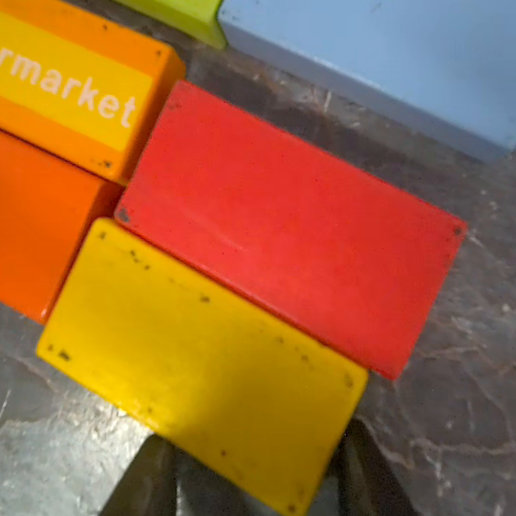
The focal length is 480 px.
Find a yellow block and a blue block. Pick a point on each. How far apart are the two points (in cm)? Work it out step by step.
Yellow block: pixel (230, 383), depth ≈ 8.9 cm
Blue block: pixel (377, 13), depth ≈ 8.9 cm
Gap in the image plane ≈ 7.0 cm
Depth gap = 8.9 − 8.9 = 0.0 cm
Straight-line distance = √(gap in the image plane² + depth gap²) = √(7.0² + 0.0²) = 7.0 cm
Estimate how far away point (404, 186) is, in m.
0.10
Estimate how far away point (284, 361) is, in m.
0.09
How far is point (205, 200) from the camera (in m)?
0.09
